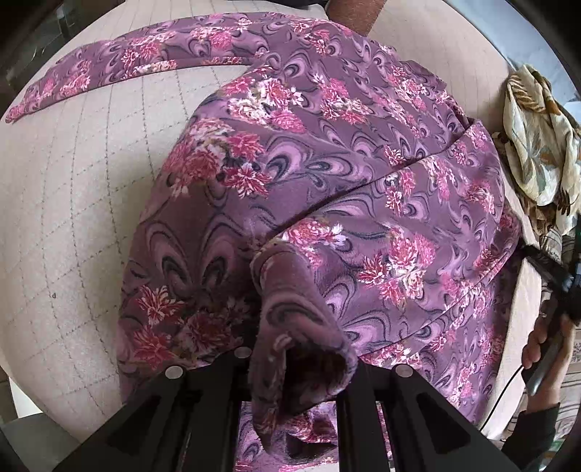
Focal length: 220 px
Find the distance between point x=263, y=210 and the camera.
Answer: The camera is 114 mm from point x=263, y=210.
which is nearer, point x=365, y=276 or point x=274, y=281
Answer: Point x=274, y=281 is nearer the lens.
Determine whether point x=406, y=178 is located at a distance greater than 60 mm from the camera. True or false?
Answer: true
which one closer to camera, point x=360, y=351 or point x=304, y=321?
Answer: I'd say point x=304, y=321.
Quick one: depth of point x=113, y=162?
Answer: I'd say 120 mm.
